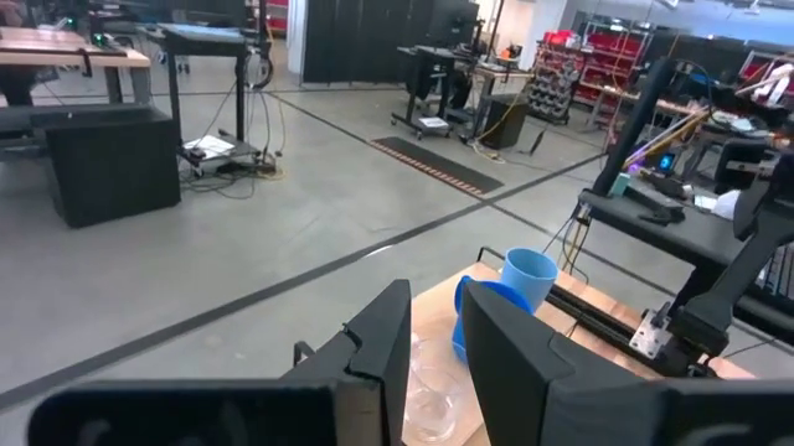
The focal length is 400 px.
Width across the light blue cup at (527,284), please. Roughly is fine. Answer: 8 cm
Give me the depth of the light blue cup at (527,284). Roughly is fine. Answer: 56 cm
